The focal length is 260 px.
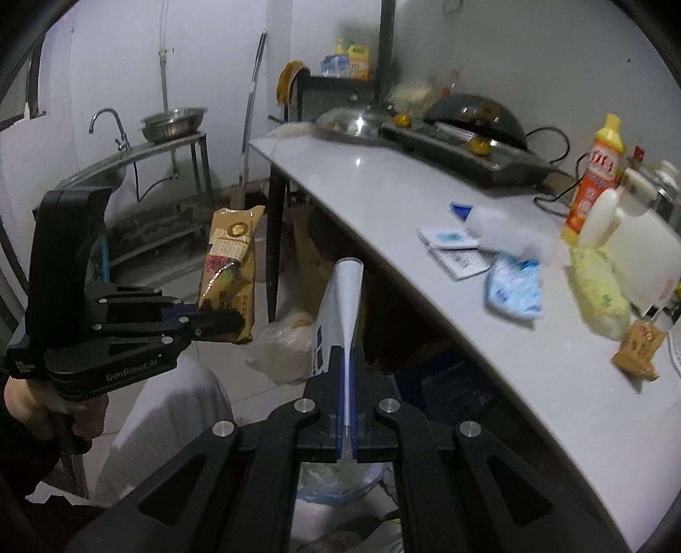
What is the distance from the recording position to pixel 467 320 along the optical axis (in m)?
0.182

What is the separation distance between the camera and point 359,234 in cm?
26.2

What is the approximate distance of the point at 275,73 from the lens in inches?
38.49

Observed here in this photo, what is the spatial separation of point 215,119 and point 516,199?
147.2cm

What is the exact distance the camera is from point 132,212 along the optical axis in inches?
44.99

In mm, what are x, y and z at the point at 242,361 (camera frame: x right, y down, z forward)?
(-390, 294, 912)

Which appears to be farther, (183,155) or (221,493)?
(183,155)

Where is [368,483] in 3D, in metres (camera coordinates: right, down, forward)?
(0.048, 0.402, 0.416)

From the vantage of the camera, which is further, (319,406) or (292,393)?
(292,393)

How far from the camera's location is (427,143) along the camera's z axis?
0.454 m

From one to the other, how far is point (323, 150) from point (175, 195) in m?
1.219

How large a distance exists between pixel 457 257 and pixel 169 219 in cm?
164.2

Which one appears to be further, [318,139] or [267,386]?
[267,386]

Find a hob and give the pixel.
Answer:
(476,119)

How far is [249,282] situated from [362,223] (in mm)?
140

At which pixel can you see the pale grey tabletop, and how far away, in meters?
(426, 195), 0.356 meters

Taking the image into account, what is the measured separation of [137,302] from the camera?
0.149 m

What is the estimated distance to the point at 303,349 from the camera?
2.506ft

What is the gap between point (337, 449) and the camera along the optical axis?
0.065m
